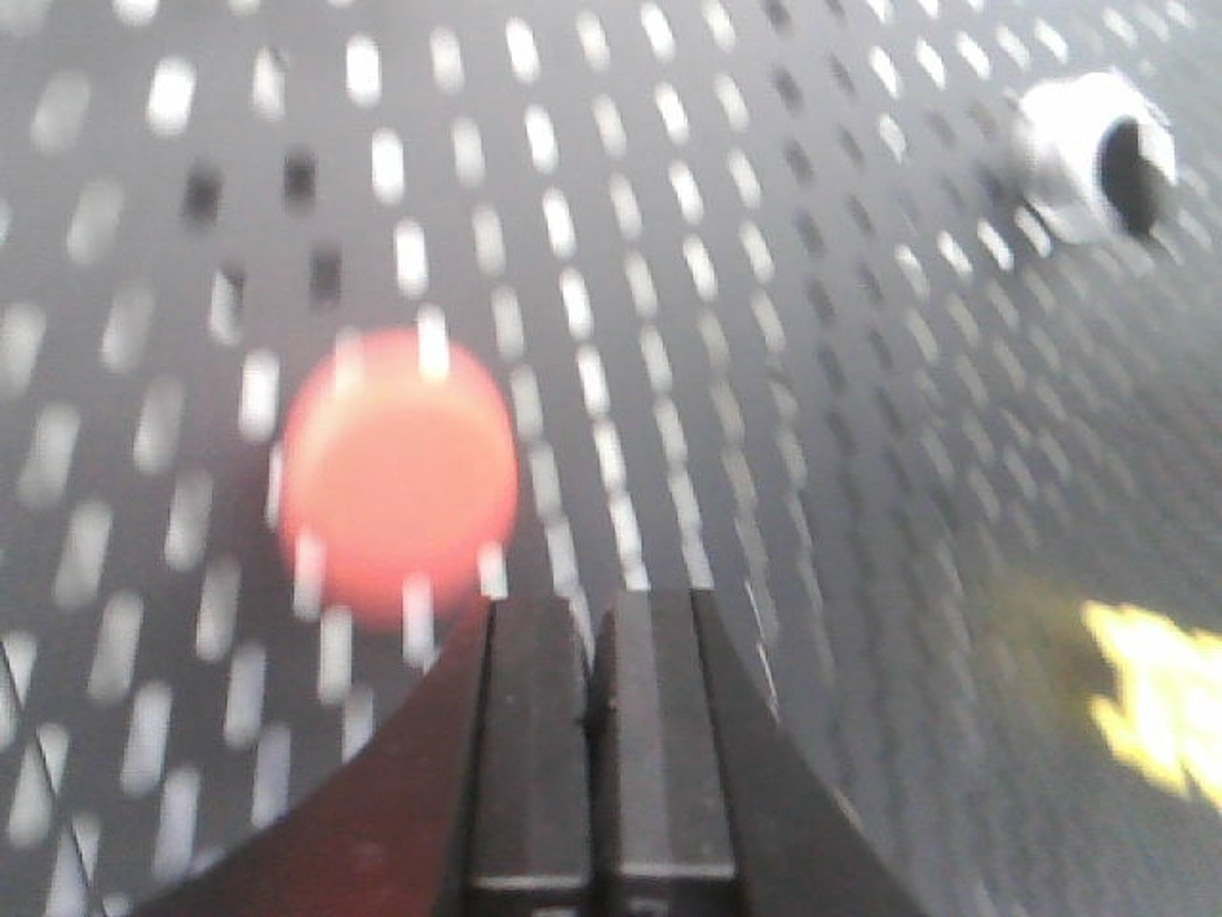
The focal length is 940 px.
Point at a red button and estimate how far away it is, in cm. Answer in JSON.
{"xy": [401, 459], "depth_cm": 14.3}
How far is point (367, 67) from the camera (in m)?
0.168
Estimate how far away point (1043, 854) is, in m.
0.285
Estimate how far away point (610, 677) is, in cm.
9.7
